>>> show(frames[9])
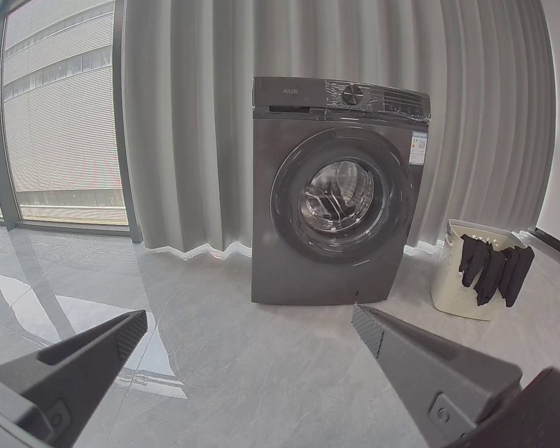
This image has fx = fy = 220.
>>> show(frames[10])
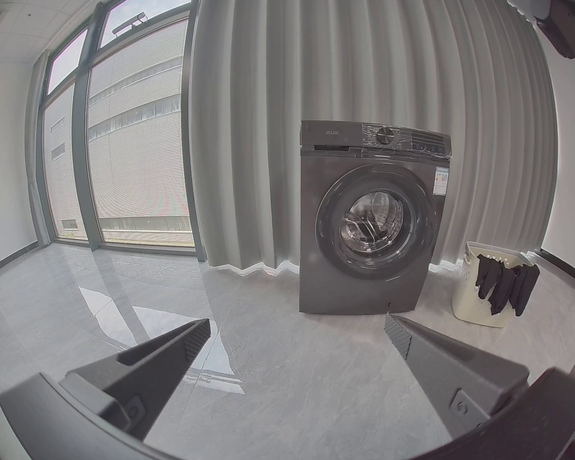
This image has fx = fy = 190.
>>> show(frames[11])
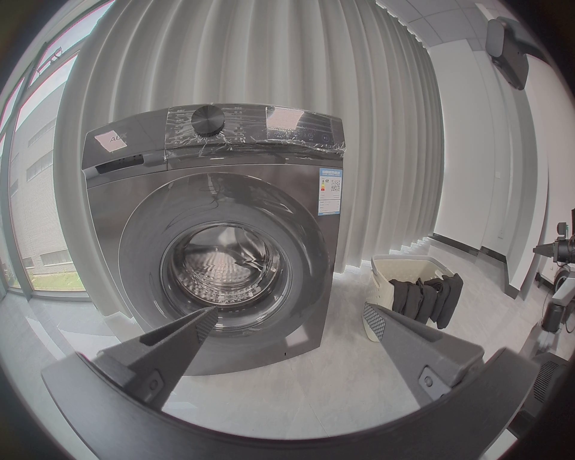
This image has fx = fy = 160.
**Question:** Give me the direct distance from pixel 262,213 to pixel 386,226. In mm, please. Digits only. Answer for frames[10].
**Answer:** 704

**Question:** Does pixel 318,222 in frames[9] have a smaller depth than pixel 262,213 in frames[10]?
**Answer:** Yes.

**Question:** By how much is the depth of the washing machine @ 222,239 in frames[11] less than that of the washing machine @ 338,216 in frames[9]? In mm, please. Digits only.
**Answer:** 479

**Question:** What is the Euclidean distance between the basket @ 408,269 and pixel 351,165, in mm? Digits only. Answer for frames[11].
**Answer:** 674

